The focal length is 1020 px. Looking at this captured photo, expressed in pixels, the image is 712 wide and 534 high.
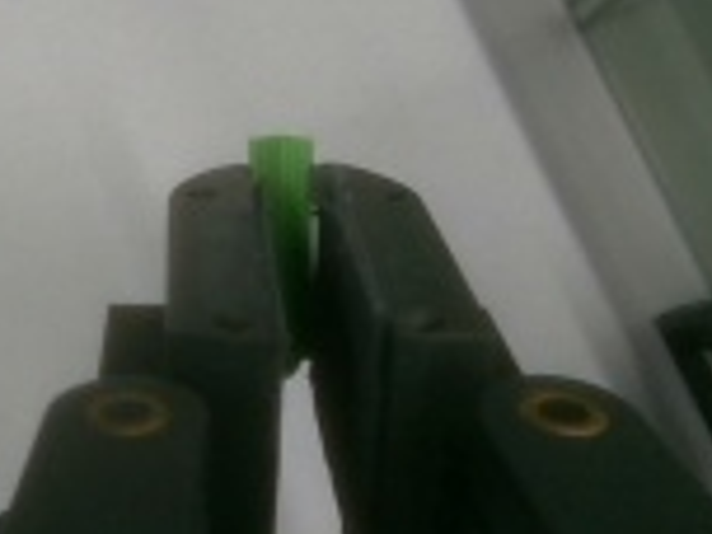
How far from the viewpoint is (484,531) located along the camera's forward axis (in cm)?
7.3

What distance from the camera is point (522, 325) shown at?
6.26 inches

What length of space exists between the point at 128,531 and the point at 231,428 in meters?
0.02

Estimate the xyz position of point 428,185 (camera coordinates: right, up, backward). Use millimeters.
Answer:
(10, 13, -159)

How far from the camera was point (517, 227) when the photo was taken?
0.526 ft

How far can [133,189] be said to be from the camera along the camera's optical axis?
15.1 centimetres

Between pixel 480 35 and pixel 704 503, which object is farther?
pixel 480 35

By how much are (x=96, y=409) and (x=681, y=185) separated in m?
0.11

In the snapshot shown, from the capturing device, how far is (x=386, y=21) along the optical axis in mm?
160

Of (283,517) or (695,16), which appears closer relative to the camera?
(695,16)

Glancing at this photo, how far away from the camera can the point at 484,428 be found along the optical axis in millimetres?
70

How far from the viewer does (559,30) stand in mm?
164

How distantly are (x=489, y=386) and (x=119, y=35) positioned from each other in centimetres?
10.1

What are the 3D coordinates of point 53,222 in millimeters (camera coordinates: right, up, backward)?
(-46, 7, -149)

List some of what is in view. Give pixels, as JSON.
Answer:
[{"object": "small green peg", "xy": [278, 185]}]

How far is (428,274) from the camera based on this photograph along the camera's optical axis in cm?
8.2

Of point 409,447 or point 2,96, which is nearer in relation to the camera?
point 409,447

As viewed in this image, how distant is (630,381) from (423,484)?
0.297 feet
